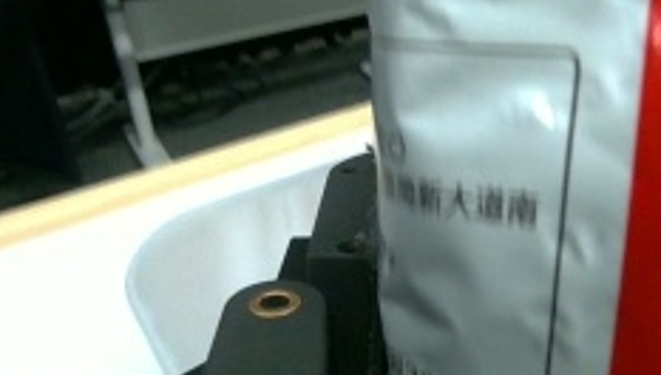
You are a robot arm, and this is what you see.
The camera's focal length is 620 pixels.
Along the viewing direction, how far away is the spot at (x=171, y=83)? In centimetres, please. Return JSON. -> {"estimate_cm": 202.0}
Along the viewing direction, how far away is the red-and-silver pouch at (x=546, y=180)? In centimetres, please. Return JSON. -> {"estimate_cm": 5.4}
Along the viewing direction, how far away is the spot at (x=585, y=367)? In centimetres, please. Return JSON. -> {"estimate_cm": 5.7}
Along the viewing direction, how far away is the spot at (x=1, y=282)? In centimetres, please. Return JSON. -> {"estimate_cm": 28.3}
Along the viewing direction, how far away is the spot at (x=100, y=106)? In centimetres, please. Return JSON. -> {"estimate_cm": 179.6}
Along the viewing direction, how far away is the spot at (x=242, y=49)? In centimetres, please. Return JSON. -> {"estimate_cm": 210.0}
Depth estimate for the spot at (x=404, y=69), please. In centimetres, please. Return JSON. -> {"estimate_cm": 5.9}
